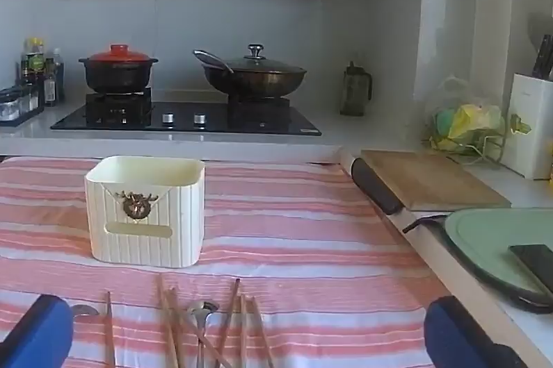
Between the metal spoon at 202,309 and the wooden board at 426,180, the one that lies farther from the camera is the wooden board.
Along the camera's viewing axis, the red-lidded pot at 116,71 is 118.2 cm out.
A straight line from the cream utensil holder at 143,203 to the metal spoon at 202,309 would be 15.8 cm long.
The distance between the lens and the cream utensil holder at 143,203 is 54.9 cm.
